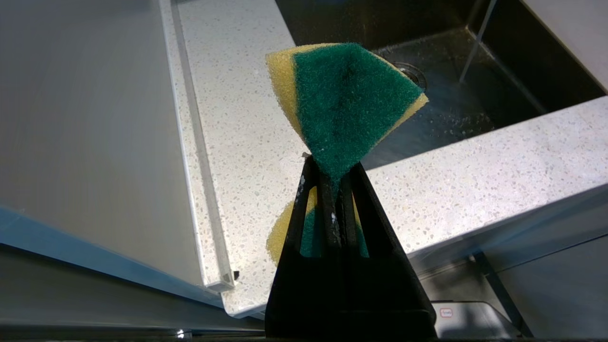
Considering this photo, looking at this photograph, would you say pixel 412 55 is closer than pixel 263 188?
No

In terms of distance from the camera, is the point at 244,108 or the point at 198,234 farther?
the point at 244,108

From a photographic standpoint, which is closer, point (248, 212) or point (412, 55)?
point (248, 212)

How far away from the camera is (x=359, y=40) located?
26.92 inches

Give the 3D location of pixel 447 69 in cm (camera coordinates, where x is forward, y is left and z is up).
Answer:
(65.5, -30.4, 22.3)

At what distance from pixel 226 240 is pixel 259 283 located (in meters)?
0.057

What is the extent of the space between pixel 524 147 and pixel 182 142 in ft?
1.242

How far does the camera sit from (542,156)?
1.112 ft

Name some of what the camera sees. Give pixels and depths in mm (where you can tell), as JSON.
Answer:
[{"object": "raised wall strip", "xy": [194, 142], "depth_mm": 328}, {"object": "green-and-yellow sponge", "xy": [349, 99]}]

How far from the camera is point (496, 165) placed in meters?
0.338

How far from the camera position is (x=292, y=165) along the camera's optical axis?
0.355m

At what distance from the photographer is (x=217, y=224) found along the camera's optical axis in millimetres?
310

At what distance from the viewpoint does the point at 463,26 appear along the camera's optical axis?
71.2 cm

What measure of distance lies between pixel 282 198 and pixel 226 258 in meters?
0.084

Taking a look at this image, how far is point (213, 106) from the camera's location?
1.311 ft

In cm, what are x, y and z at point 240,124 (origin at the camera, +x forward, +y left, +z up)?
(38.5, 8.1, 6.2)

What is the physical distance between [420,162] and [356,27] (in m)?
0.433

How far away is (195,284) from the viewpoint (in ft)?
0.782
